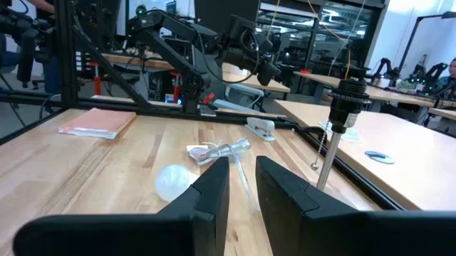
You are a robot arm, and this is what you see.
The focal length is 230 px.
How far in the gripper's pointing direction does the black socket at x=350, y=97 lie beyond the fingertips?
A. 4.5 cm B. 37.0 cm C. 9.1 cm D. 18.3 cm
D. 18.3 cm
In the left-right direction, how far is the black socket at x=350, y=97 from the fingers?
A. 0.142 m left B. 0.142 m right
B. 0.142 m right
